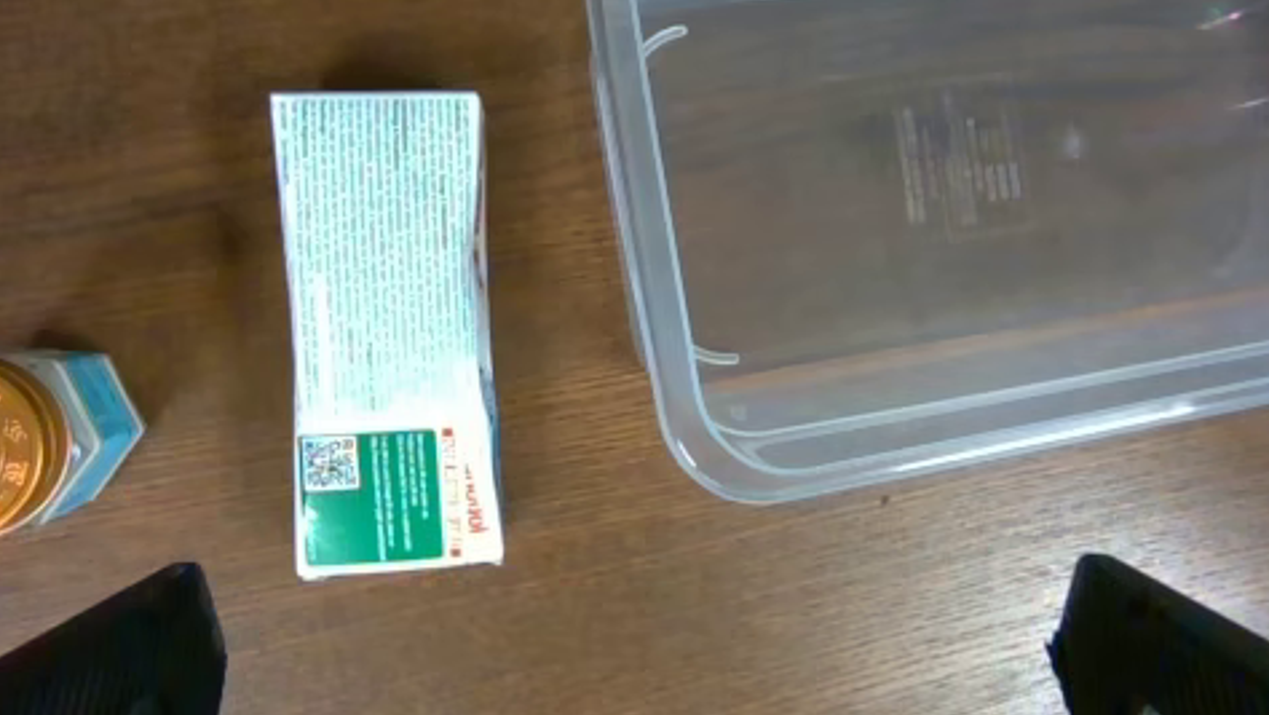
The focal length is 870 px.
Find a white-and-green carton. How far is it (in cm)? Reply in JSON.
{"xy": [381, 151], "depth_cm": 21.4}
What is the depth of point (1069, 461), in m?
0.28
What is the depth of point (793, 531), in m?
0.26
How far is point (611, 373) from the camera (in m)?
0.25
